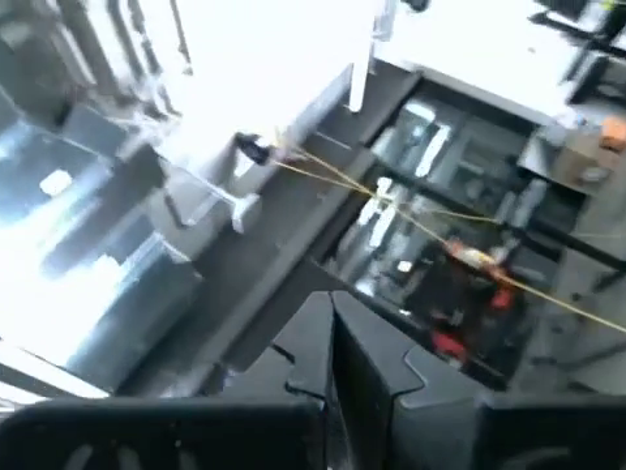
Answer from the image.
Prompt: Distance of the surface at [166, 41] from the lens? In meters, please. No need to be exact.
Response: I'd say 2.79 m.

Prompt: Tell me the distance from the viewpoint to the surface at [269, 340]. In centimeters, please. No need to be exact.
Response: It's 385 cm away.

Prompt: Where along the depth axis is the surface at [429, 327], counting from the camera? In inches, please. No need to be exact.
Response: Its depth is about 99 in.

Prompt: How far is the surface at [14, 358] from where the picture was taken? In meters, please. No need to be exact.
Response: It's 2.64 m away.

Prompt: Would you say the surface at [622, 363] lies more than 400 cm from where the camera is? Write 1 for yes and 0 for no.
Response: 0

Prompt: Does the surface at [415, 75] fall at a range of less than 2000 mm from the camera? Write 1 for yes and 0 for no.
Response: 0

